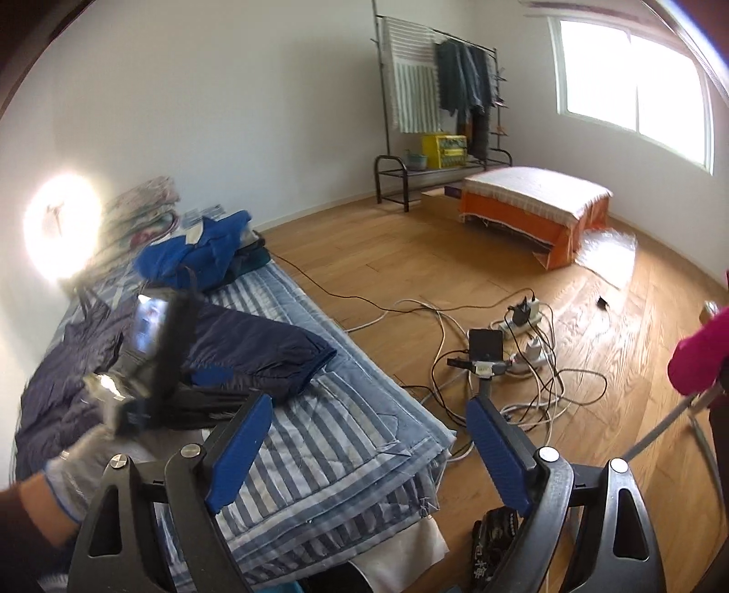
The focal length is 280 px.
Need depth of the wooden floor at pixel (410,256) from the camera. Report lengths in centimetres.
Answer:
131.5 cm
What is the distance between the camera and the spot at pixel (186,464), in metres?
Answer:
0.063 m
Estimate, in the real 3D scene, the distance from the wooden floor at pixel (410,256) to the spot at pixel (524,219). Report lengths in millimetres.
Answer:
653 mm
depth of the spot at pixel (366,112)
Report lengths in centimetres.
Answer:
181.0 cm
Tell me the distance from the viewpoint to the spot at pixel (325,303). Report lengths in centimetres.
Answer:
108.9 cm
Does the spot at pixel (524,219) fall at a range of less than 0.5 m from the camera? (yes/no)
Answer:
no
